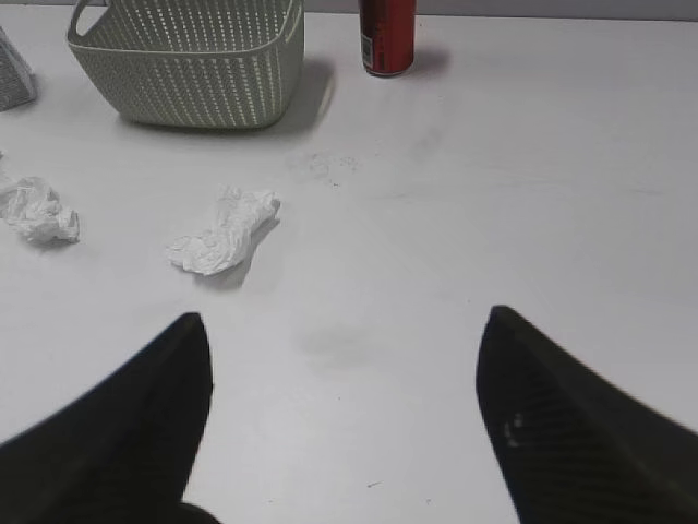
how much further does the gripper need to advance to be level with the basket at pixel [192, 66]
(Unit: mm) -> To be level with the basket at pixel [192, 66], the gripper must still advance 373 mm.
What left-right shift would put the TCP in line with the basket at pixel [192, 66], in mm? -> The lateral move that lines the hand up with the basket at pixel [192, 66] is 121 mm to the left.
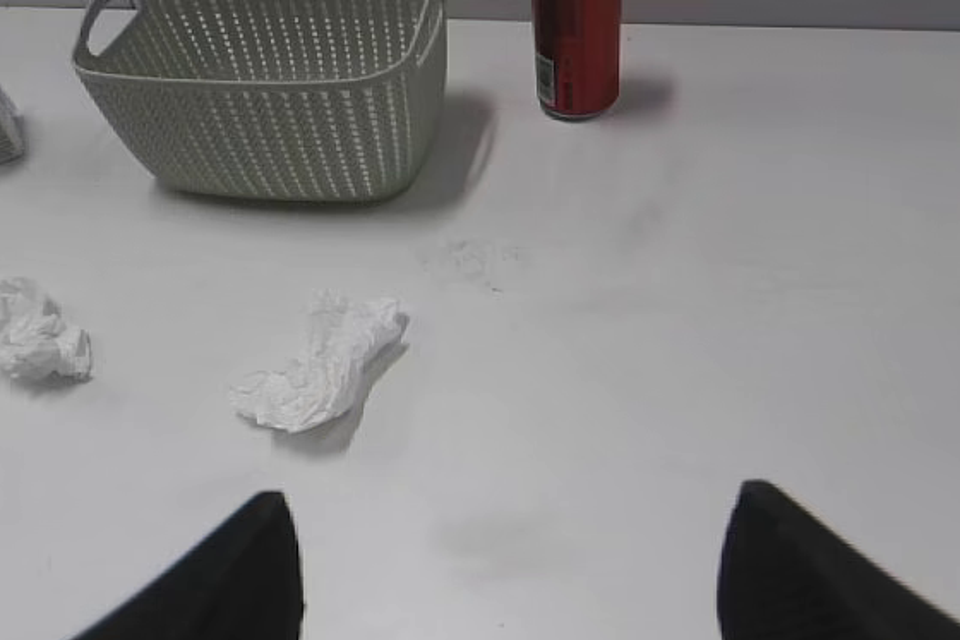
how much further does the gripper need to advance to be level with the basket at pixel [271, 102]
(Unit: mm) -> To be level with the basket at pixel [271, 102], the gripper must still advance 372 mm.
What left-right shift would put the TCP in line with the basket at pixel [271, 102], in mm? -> The lateral move that lines the hand up with the basket at pixel [271, 102] is 121 mm to the left.
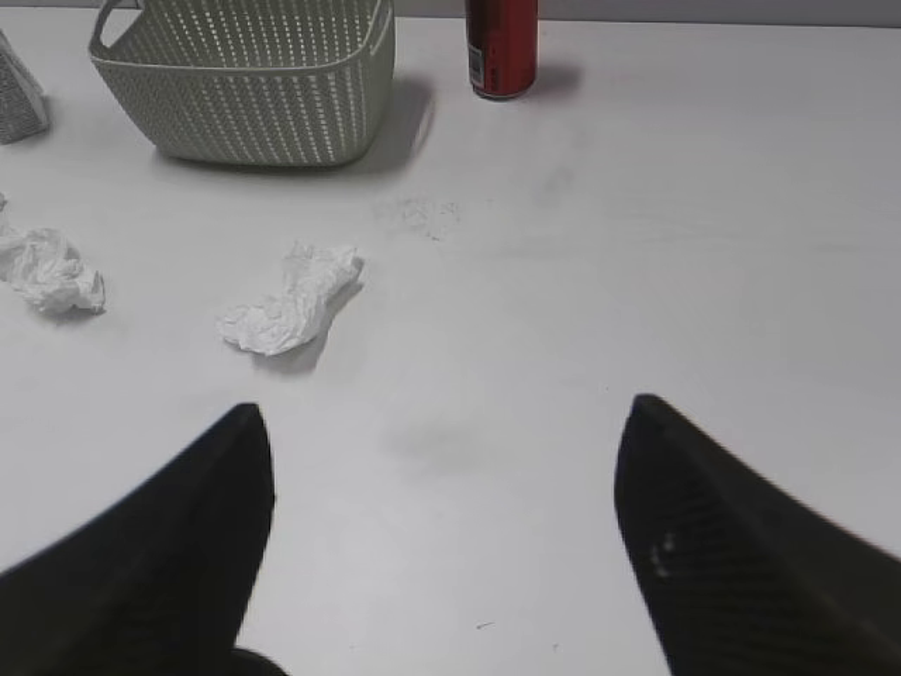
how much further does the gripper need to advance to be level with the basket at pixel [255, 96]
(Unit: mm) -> To be level with the basket at pixel [255, 96], the gripper must still advance 377 mm.
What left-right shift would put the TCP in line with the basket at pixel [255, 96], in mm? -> The lateral move that lines the hand up with the basket at pixel [255, 96] is 118 mm to the left.
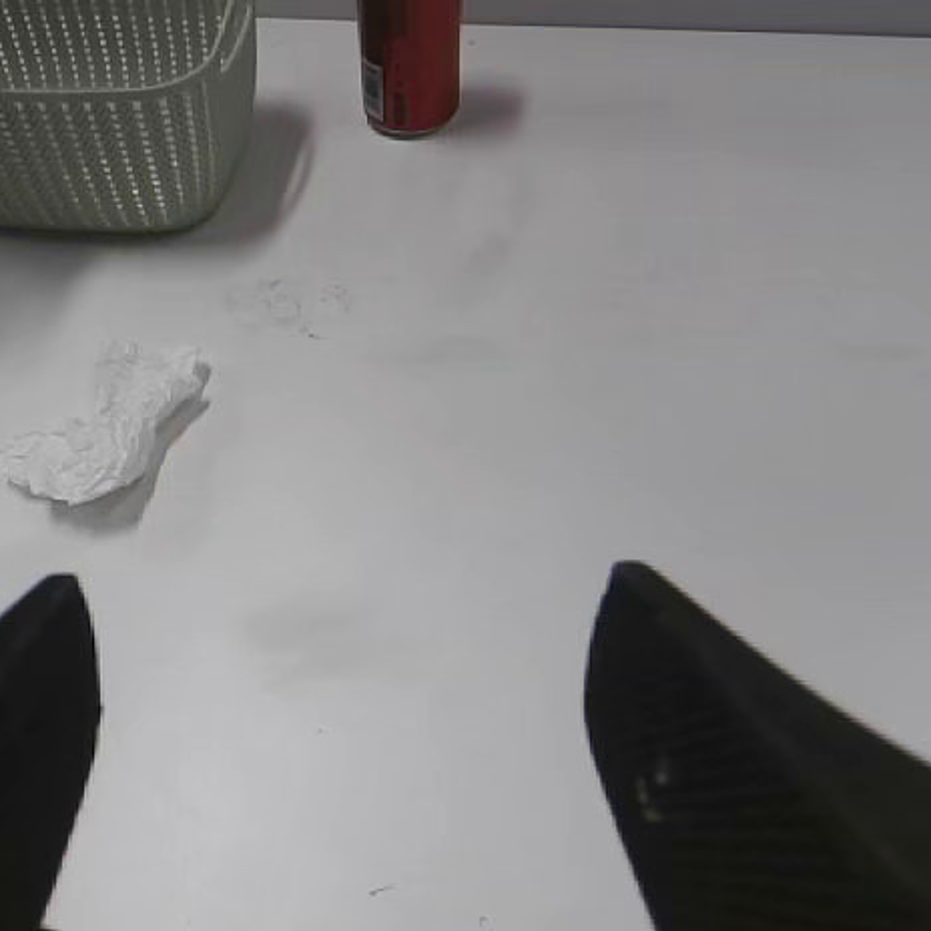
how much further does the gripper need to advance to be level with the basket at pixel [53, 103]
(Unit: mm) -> To be level with the basket at pixel [53, 103], the gripper must still advance 367 mm.
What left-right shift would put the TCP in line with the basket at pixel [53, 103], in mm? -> The lateral move that lines the hand up with the basket at pixel [53, 103] is 123 mm to the left.
